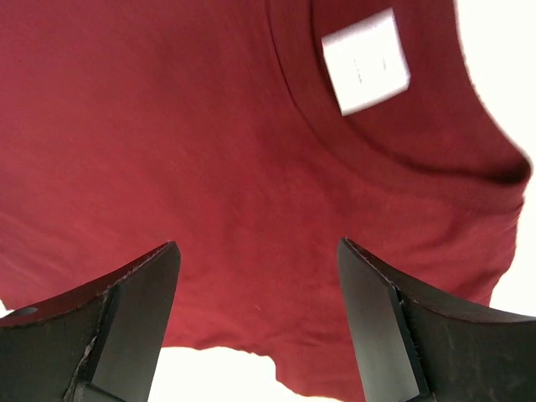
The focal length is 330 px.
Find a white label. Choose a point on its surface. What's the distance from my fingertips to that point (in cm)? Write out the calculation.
Where the fingertips would meet: pixel (258, 246), depth ≈ 14.9 cm
White label: pixel (363, 54), depth ≈ 15.1 cm
Ahead = object depth − fingertip depth = 15.1 − 14.9 = 0.2 cm
Right of the fingertips ≈ 4.9 cm
Down from the fingertips ≈ -8.8 cm
Total distance = √(ahead² + right² + down²) = √(0.2² + 4.9² + (-8.8)²) = 10.1 cm
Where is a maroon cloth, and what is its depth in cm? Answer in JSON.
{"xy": [161, 121], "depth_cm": 20.5}
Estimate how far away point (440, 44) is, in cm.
14.1
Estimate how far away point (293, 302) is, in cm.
29.9
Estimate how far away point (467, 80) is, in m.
0.15
